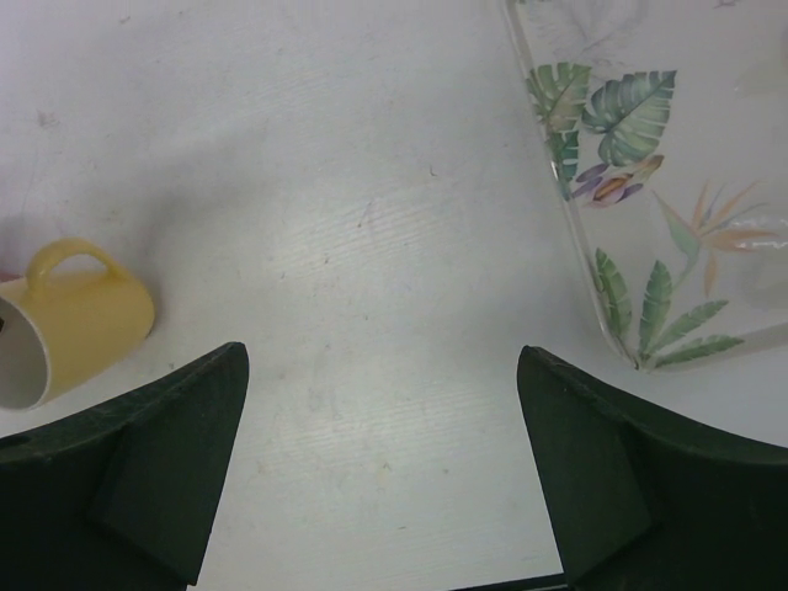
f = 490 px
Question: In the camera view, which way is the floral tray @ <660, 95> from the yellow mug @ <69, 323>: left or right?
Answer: right

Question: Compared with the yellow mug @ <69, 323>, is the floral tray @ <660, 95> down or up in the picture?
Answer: up

